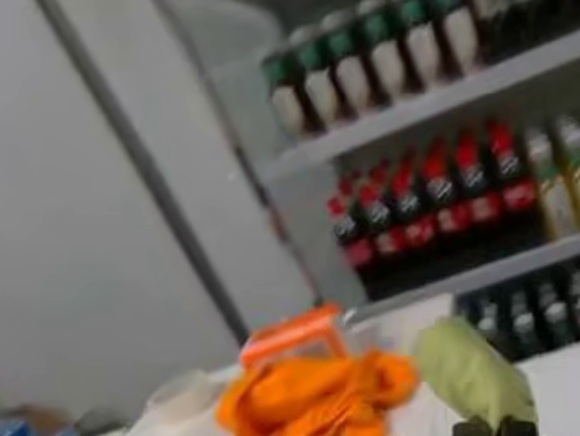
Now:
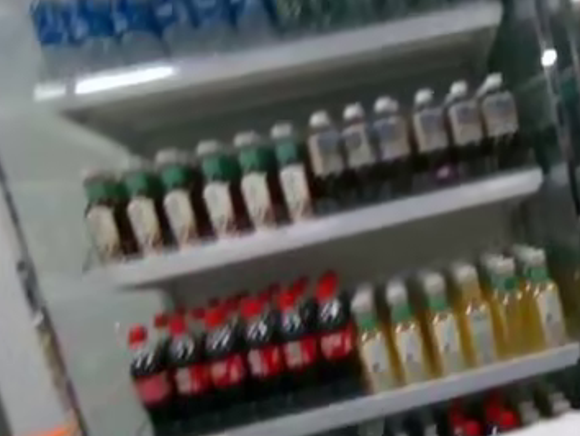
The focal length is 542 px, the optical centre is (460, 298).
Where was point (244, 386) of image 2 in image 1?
[438, 241]
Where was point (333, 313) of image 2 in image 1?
[514, 164]
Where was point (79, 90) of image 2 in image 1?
out of view
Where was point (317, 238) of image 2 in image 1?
[490, 87]
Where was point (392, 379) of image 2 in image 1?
[575, 223]
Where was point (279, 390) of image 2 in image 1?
[469, 244]
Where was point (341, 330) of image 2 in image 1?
[522, 180]
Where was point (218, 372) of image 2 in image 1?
[413, 232]
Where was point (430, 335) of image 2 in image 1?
out of view
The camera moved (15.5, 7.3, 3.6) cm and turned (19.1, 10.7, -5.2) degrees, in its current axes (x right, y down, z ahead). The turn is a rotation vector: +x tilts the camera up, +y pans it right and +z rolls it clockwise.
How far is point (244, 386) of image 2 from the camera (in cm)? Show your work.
Match in image 1: (438, 241)
Lens distortion: small
Without the rotation = (438, 241) rotated by (-19.1, -10.7, 5.2) degrees = (329, 419)
Parallax in x = 329 − 244 = 85 px
Pixels from centre = 329 − 460 = -131 px
Depth = (focal length × move right − pixels from centre × move ahead) ÷ parallax = (542 × 15.5 − (-131) × 3.6) ÷ 85 = (8401 − (-471.6)) ÷ 85 = 8872.6 ÷ 85 = 104.4 cm
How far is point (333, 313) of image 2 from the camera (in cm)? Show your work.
Match in image 1: (514, 164)
Lens distortion: small
Without the rotation = (514, 164) rotated by (-19.1, -10.7, 5.2) degrees = (415, 349)
Parallax in x = 415 − 333 = 82 px
Pixels from centre = 415 − 460 = -45 px
Depth = (focal length × move right − pixels from centre × move ahead) ÷ parallax = (542 × 15.5 − (-45) × 3.6) ÷ 82 = (8401 − (-162)) ÷ 82 = 8563 ÷ 82 = 104.4 cm
